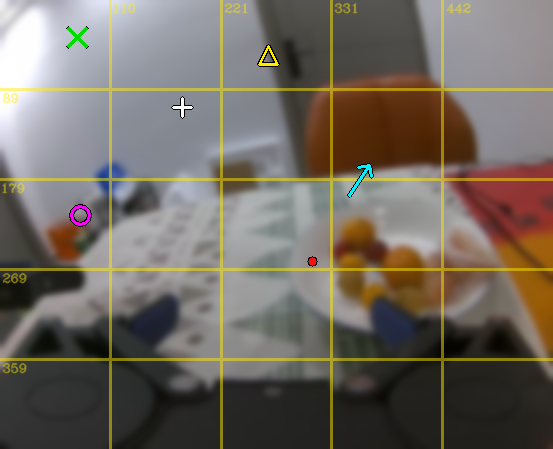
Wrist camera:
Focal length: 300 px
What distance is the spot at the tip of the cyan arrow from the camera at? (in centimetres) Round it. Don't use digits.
seventy-five centimetres

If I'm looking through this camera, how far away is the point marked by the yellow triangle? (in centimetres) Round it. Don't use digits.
one hundred forty-eight centimetres

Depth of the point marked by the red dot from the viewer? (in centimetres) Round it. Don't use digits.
thirty-one centimetres

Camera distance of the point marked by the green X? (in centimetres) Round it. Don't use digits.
one hundred forty-three centimetres

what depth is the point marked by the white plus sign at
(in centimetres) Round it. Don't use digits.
one hundred sixty-seven centimetres

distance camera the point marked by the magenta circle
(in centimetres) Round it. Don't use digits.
one hundred eighty-seven centimetres

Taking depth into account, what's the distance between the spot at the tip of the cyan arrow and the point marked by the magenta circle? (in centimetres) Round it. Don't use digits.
two hundred three centimetres

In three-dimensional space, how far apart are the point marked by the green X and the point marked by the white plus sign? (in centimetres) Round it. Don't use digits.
one hundred three centimetres

